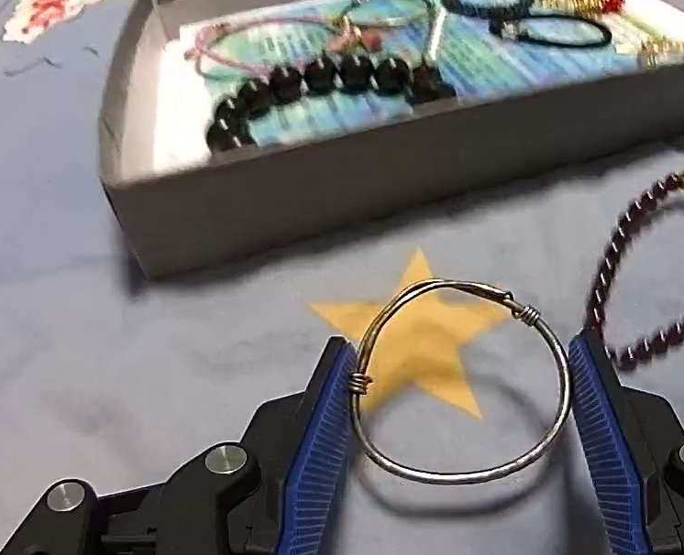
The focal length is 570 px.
Work out how far point (x=123, y=297) is from the camera's viewpoint. Answer in m. Reply in plain English.
Around 0.163m.
Please report the distance between the lens and point (x=362, y=531). Answer in m. Reply in plain English.
Depth: 0.120m.
Distance, point (x=61, y=392) to point (x=596, y=548) in m? Reply in plain English.
About 0.141m, straight-line.
What's the front-to-back distance from point (x=610, y=443) to point (x=275, y=255), relative to the camera in m? Reply in plain English.
Around 0.083m, I think.
How far away does point (x=596, y=548) sit from the point where this was shot in m? Reply in plain English.
Roughly 0.113m from the viewpoint.
